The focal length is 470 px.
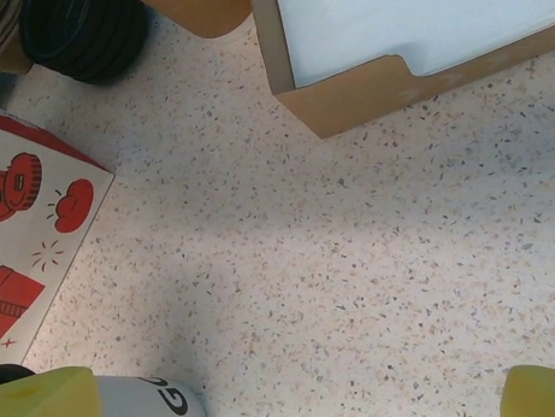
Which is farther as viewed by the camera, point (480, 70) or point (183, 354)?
point (183, 354)

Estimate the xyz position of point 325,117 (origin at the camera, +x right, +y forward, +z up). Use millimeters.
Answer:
(25, 248, 48)

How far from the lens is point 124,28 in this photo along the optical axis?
341 mm

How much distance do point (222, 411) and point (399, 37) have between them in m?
0.223

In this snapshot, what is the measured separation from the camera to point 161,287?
306 mm

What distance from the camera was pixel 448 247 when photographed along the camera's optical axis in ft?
0.739

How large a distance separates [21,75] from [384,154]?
0.368 metres

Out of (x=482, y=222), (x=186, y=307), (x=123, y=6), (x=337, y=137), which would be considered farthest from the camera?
(x=123, y=6)

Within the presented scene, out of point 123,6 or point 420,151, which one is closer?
point 420,151

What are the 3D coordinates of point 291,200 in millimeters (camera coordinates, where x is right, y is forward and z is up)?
(9, 274, 4)

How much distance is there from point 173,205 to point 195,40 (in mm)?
124

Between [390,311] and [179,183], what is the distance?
0.164 m

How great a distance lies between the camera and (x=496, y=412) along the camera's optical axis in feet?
0.653

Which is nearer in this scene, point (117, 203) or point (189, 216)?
point (189, 216)

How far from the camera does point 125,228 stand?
13.17 inches

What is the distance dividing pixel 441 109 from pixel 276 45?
0.093m

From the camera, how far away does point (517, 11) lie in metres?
0.211

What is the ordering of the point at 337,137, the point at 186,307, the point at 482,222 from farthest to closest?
the point at 186,307
the point at 337,137
the point at 482,222

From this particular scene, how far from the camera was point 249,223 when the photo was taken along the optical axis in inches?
11.21

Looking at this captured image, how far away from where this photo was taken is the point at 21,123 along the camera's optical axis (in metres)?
0.326

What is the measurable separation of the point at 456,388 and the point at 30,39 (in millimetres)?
367

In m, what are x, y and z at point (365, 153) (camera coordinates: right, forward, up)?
(0.048, 0.258, 0.030)

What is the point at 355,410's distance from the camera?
22.9 cm
